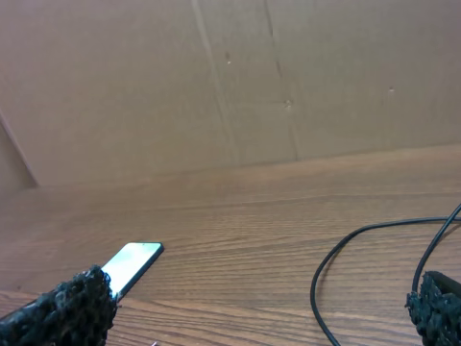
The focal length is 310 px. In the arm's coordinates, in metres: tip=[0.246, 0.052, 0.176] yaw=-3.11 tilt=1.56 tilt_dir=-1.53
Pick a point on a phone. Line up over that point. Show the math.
Phone: pixel (129, 264)
Going straight down, the gripper lands: below the image
Error right in the image ≈ -0.253 m
Error up in the image ≈ 0.271 m
Image right, in the arm's axes = (cos(yaw), sin(yaw)) = (cos(-3.11), sin(-3.11)) = (-1.000, -0.032)
Image up, in the arm's axes = (-sin(yaw), cos(yaw)) = (0.032, -1.000)
Move = error right × image right + error up × image up = -0.253 × (-1.000, -0.032) + 0.271 × (0.032, -1.000) = (0.262, -0.263) m
Goal = tip + move = (0.246, 0.052) + (0.262, -0.263) = (0.508, -0.211) m
Length of the move = √(0.262² + (-0.263)²) = 0.371 m
Lined up before the move (within 0.02 m)? 0.371 ≥ 0.02, so no
